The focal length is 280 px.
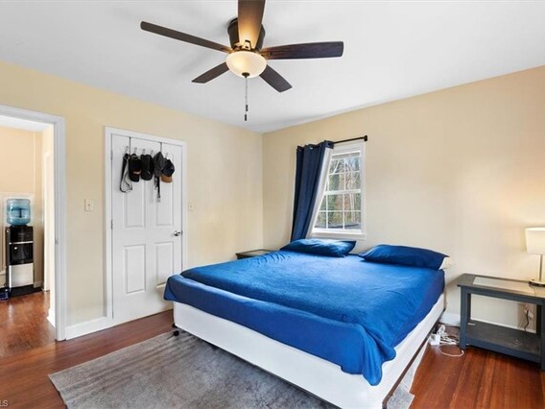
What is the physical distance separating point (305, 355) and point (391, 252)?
174 centimetres

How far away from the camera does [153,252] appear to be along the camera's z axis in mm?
3360

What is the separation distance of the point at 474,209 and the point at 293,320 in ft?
7.62

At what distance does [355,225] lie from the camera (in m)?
3.73

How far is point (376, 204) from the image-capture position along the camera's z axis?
3.48 meters

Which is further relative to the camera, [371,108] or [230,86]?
[371,108]

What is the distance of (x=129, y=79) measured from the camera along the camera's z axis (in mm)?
2753

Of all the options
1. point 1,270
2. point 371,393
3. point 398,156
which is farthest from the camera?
point 1,270

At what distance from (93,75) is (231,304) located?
8.23ft

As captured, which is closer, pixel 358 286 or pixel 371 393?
pixel 371 393

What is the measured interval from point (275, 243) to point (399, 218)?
79.3 inches

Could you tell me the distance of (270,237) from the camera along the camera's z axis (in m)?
4.69

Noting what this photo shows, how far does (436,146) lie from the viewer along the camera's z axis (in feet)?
10.1

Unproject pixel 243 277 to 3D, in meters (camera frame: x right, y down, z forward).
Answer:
(-0.25, 0.63, 2.39)

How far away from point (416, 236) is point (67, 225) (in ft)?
12.1

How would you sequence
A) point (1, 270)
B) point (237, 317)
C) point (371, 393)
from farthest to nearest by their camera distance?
point (1, 270)
point (237, 317)
point (371, 393)

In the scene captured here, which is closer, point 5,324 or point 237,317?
point 237,317

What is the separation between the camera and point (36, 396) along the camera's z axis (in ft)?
6.12

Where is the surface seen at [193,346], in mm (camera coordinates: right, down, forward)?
(-709, 1270, 2493)

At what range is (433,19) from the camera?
1.88 m

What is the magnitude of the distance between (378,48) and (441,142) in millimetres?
1407

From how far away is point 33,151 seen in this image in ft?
14.8

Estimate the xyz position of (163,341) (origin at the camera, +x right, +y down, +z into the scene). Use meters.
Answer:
(-1.02, 1.28, 2.60)
